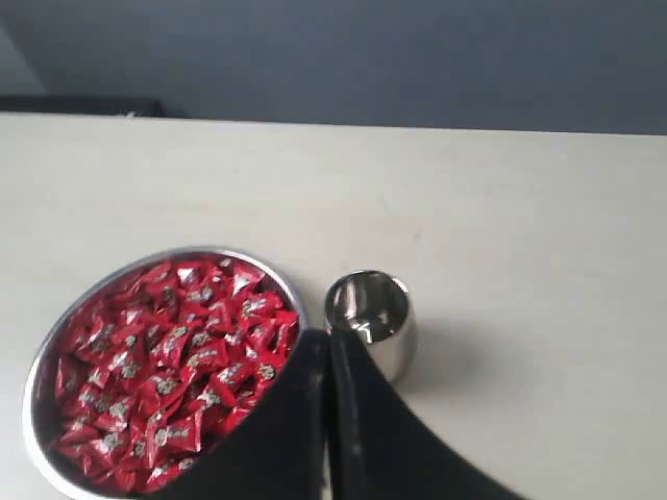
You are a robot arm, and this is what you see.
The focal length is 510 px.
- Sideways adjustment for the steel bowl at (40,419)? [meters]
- Left 0.222 meters
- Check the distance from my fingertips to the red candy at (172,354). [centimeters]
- About 34.5 centimeters
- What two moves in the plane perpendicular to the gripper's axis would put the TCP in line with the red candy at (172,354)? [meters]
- Left 0.129 meters / down 0.177 meters
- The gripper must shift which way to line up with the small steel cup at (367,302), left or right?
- Right
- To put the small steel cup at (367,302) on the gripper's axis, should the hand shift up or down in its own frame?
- Down
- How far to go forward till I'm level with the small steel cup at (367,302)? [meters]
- About 0.267 meters
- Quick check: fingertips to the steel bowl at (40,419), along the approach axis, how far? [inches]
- About 8.8 inches
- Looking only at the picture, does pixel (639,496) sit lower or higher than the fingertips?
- Lower
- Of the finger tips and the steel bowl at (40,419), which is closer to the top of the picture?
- The finger tips
